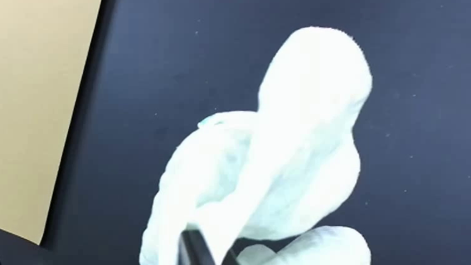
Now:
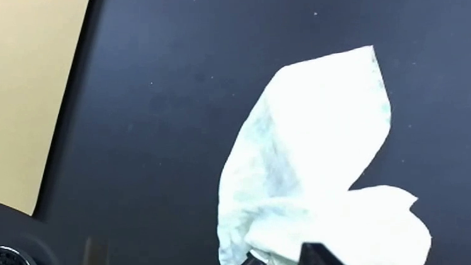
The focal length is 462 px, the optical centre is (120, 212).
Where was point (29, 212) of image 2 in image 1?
[37, 241]
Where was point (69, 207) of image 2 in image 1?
[76, 236]
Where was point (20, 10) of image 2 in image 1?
[25, 43]
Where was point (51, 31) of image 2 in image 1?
[56, 63]
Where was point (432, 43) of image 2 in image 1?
[431, 76]
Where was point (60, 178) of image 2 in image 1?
[67, 207]
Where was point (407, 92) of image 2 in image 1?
[408, 123]
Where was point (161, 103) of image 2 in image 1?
[165, 134]
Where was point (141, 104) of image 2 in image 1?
[146, 135]
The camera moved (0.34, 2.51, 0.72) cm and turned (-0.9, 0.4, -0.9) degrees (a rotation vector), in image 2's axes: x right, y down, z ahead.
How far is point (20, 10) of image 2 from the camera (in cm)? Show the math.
Match in image 1: (25, 43)
Lens distortion: small
Without the rotation = (25, 43) rotated by (0.9, -0.4, 0.9) degrees = (24, 33)
Disparity in y = 33 - 10 = 23 px
Pixels from centre = 33 - 212 = -179 px
Depth = (focal length × move down - pixels from centre × move ahead) / disparity = (462 × 2.51 - (-179) × 0.72) / 23 = (1159.62 - (-128.88)) / 23 = 1288.5 / 23 = 56.0 cm
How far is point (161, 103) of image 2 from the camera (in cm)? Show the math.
Match in image 1: (165, 134)
Lens distortion: small
Without the rotation = (165, 134) rotated by (0.9, -0.4, 0.9) degrees = (163, 127)
Disparity in y = 127 - 103 = 24 px
Pixels from centre = 127 - 212 = -85 px
Depth = (focal length × move down - pixels from centre × move ahead) / disparity = (462 × 2.51 - (-85) × 0.72) / 24 = (1159.62 - (-61.2)) / 24 = 1220.82 / 24 = 50.9 cm
